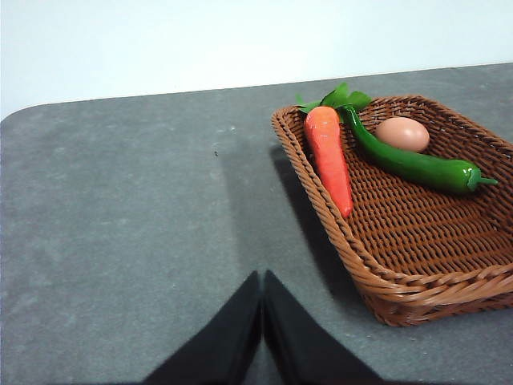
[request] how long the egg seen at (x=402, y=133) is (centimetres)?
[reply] 5.9 cm
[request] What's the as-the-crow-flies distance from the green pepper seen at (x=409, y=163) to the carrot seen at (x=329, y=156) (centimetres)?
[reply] 8.3 cm
